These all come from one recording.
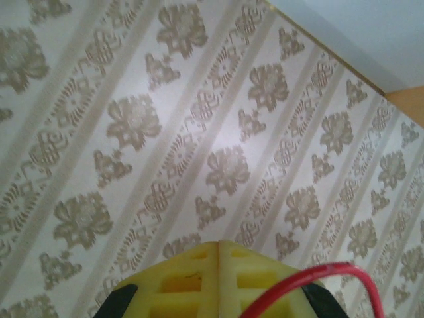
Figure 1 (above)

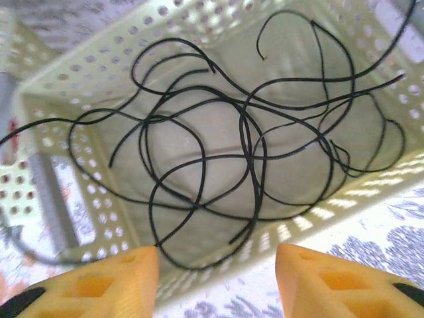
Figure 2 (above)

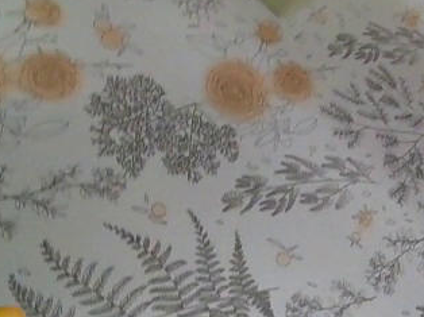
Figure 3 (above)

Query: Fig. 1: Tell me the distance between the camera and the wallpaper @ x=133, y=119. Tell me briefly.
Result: Roughly 32.2 cm from the viewpoint.
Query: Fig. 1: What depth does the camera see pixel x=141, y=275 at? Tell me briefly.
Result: Roughly 6.8 cm from the viewpoint.
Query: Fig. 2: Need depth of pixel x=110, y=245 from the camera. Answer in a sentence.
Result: I'd estimate 21.9 cm.
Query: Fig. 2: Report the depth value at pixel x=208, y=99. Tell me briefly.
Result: Approximately 26.0 cm.
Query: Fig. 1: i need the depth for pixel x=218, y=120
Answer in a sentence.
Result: I'd estimate 35.5 cm.
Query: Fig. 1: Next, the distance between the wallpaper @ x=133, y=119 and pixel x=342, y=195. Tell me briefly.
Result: Best guess: 35.1 cm.
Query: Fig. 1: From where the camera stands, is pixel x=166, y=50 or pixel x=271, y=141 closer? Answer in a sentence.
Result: Pixel x=166, y=50 is in front.
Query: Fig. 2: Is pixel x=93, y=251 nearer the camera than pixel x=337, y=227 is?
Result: no
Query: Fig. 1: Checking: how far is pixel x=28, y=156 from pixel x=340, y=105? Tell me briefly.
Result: Roughly 44.2 cm in a straight line.
